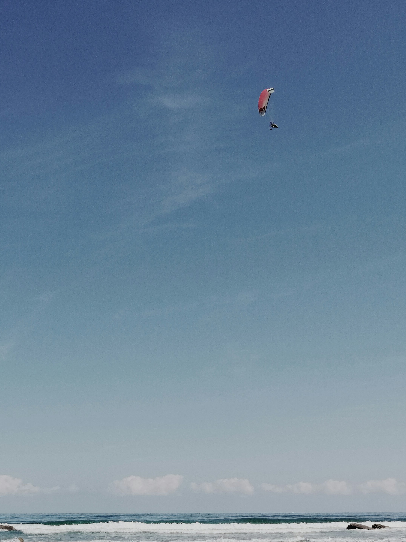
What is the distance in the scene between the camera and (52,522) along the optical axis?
67.0 m

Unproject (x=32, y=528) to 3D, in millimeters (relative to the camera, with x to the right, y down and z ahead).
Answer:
(-16952, 25952, 52091)

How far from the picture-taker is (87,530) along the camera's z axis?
48.8 m

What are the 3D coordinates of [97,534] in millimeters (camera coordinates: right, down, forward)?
(-8525, 21640, 42790)

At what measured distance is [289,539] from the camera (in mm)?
39146

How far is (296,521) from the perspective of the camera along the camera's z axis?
72.2 metres

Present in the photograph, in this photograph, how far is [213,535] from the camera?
1754 inches

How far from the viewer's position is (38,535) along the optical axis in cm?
4327

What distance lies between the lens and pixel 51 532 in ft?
154

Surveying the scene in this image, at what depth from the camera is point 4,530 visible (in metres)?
48.9

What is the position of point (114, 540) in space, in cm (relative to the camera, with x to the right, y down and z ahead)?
(-600, 1853, 3593)

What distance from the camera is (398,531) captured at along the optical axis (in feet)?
169
